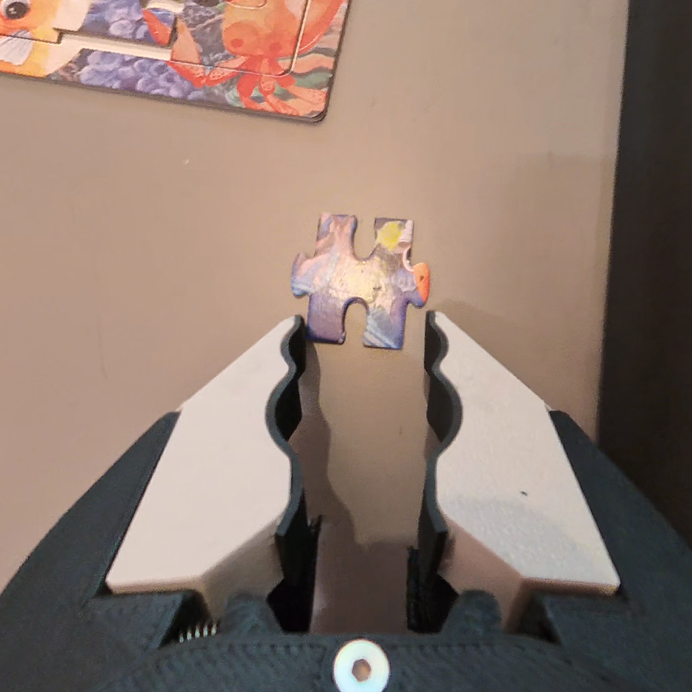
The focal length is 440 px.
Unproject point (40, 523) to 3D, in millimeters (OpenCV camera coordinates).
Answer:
(-103, 61, 152)

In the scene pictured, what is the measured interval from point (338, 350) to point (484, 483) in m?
0.087

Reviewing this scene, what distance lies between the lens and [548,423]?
8.7 cm

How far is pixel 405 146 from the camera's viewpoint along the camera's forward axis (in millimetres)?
164

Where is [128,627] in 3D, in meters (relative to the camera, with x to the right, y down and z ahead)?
(-0.028, 0.037, 0.057)

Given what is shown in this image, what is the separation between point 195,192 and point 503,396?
0.440 feet

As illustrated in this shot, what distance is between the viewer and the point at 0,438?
15.9 cm

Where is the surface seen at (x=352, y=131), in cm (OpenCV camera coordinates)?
(0.3, -7.9, 16.8)

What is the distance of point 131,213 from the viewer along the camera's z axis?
0.169 m

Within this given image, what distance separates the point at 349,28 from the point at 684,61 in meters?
0.117

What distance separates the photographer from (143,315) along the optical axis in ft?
0.531

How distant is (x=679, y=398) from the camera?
12.5 centimetres

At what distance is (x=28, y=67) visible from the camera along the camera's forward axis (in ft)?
0.597

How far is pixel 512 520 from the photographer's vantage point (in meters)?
0.068

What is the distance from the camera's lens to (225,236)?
0.164 m
